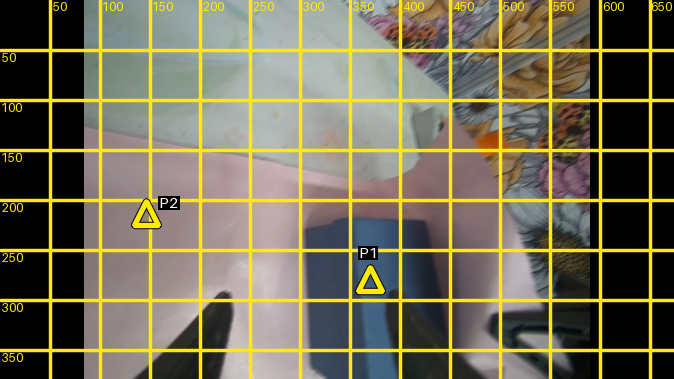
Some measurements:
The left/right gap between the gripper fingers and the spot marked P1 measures 5.1 cm right.
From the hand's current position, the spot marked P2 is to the left.
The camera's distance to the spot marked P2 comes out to 16.2 cm.
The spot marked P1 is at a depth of 17.9 cm.
